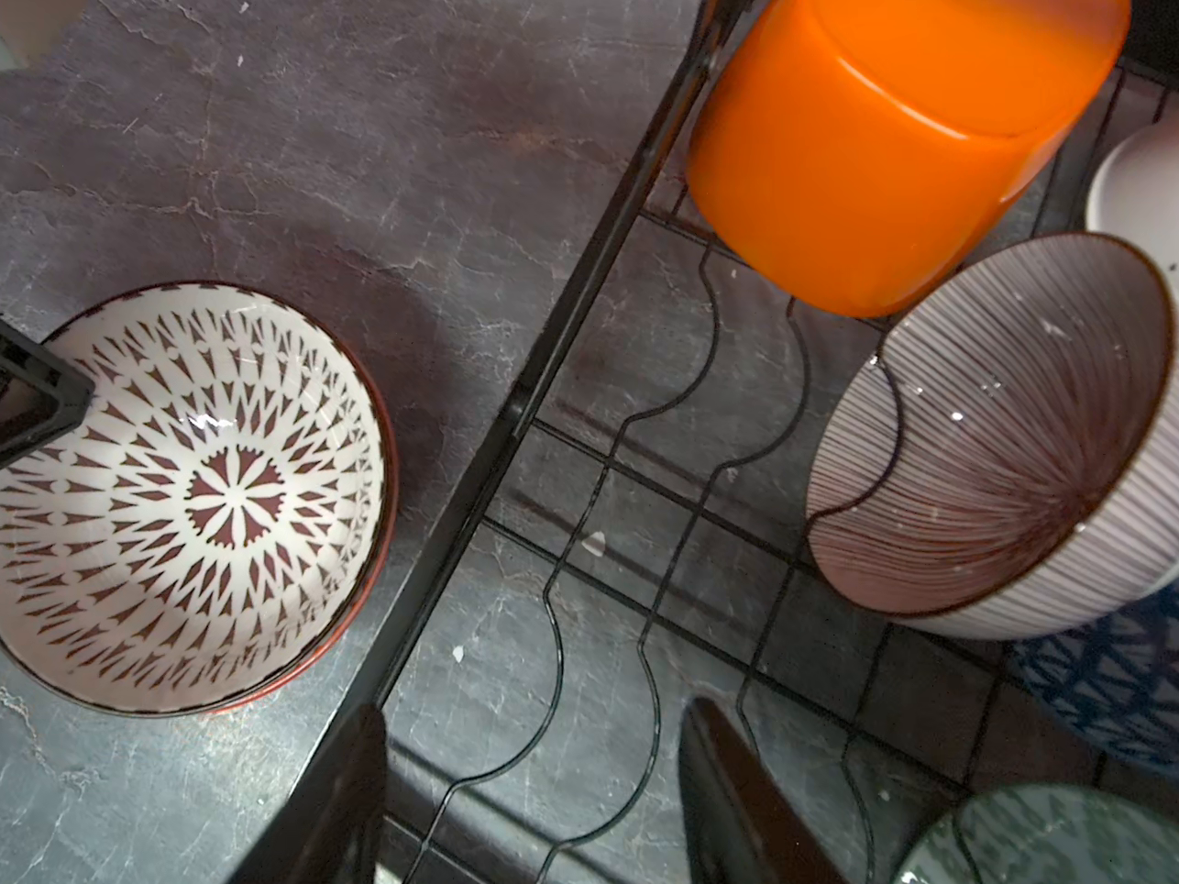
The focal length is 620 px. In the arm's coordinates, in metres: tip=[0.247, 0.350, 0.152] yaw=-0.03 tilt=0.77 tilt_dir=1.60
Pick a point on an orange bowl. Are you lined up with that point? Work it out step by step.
Orange bowl: pixel (903, 81)
Spot straight below the gripper: (547, 662)
Gap right in the image ≈ 0.097 m
Gap up in the image ≈ 0.144 m
Image right, in the arm's axes = (cos(yaw), sin(yaw)) = (cos(-0.03), sin(-0.03)) = (1.000, -0.030)
Image up, in the arm's axes = (-sin(yaw), cos(yaw)) = (0.030, 1.000)
Move = gap right · image right + gap up · image up = 0.097 · (1.000, -0.030) + 0.144 · (0.030, 1.000) = (0.101, 0.141) m
New position = tip + move = (0.247, 0.350) + (0.101, 0.141) = (0.348, 0.491) m
Distance to move = √(0.101² + 0.141²) = 0.173 m
Lined up (within 0.02 m)? 0.173 ≥ 0.02, so no
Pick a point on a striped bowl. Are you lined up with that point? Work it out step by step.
Striped bowl: pixel (1008, 434)
Spot straight below the gripper: (547, 662)
Gap right in the image ≈ 0.152 m
Gap up in the image ≈ 0.070 m
Image right, in the arm's axes = (cos(yaw), sin(yaw)) = (cos(-0.03), sin(-0.03)) = (1.000, -0.030)
Image up, in the arm's axes = (-sin(yaw), cos(yaw)) = (0.030, 1.000)
Move = gap right · image right + gap up · image up = 0.152 · (1.000, -0.030) + 0.070 · (0.030, 1.000) = (0.154, 0.065) m
New position = tip + move = (0.247, 0.350) + (0.154, 0.065) = (0.401, 0.415) m
Distance to move = √(0.154² + 0.065²) = 0.167 m
Lined up (within 0.02 m)? 0.167 ≥ 0.02, so no
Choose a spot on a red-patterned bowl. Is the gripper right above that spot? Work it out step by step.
Red-patterned bowl: pixel (188, 501)
Spot straight below the gripper: (547, 662)
Gap right in the image ≈ -0.123 m
Gap up in the image ≈ 0.049 m
Image right, in the arm's axes = (cos(yaw), sin(yaw)) = (cos(-0.03), sin(-0.03)) = (1.000, -0.030)
Image up, in the arm's axes = (-sin(yaw), cos(yaw)) = (0.030, 1.000)
Move = gap right · image right + gap up · image up = -0.123 · (1.000, -0.030) + 0.049 · (0.030, 1.000) = (-0.122, 0.053) m
New position = tip + move = (0.247, 0.350) + (-0.122, 0.053) = (0.125, 0.403) m
Distance to move = √((-0.122)² + 0.053²) = 0.133 m
Lined up (within 0.02 m)? 0.133 ≥ 0.02, so no
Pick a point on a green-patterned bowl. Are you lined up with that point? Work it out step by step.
Green-patterned bowl: pixel (1065, 883)
Spot straight below the gripper: (547, 662)
Gap right in the image ≈ 0.153 m
Gap up in the image ≈ -0.052 m
Image right, in the arm's axes = (cos(yaw), sin(yaw)) = (cos(-0.03), sin(-0.03)) = (1.000, -0.030)
Image up, in the arm's axes = (-sin(yaw), cos(yaw)) = (0.030, 1.000)
Move = gap right · image right + gap up · image up = 0.153 · (1.000, -0.030) + (-0.052) · (0.030, 1.000) = (0.151, -0.057) m
New position = tip + move = (0.247, 0.350) + (0.151, -0.057) = (0.398, 0.293) m
Distance to move = √(0.151² + (-0.057)²) = 0.161 m
Lined up (within 0.02 m)? 0.161 ≥ 0.02, so no
